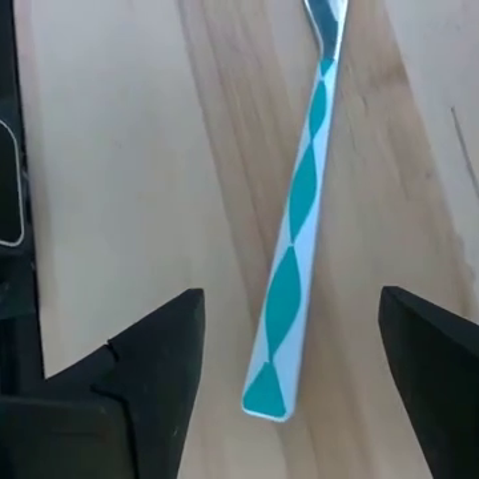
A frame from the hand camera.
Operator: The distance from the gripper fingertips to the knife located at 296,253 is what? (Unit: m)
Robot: 0.026
